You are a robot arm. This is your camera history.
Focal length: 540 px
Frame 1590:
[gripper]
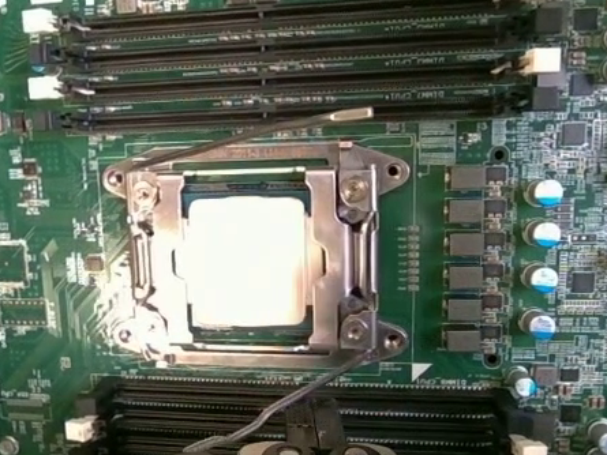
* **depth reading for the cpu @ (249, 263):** 17.4 cm
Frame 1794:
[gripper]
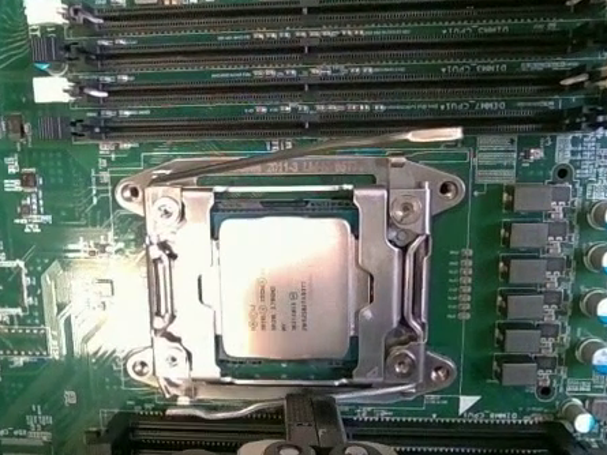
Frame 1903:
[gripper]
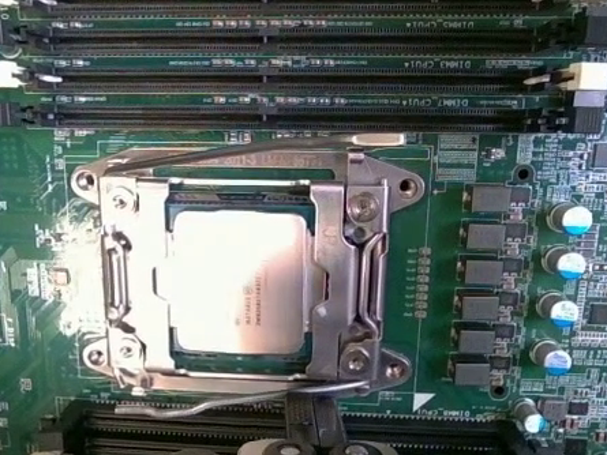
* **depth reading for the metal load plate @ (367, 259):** 15.4 cm
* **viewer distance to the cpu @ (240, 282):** 15.3 cm
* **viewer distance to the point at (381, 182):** 15.2 cm
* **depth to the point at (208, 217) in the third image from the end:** 17.3 cm
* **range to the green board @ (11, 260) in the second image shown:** 16.5 cm
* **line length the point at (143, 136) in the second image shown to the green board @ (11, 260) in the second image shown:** 6.0 cm
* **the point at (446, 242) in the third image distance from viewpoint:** 15.8 cm
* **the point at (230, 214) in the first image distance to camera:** 17.2 cm
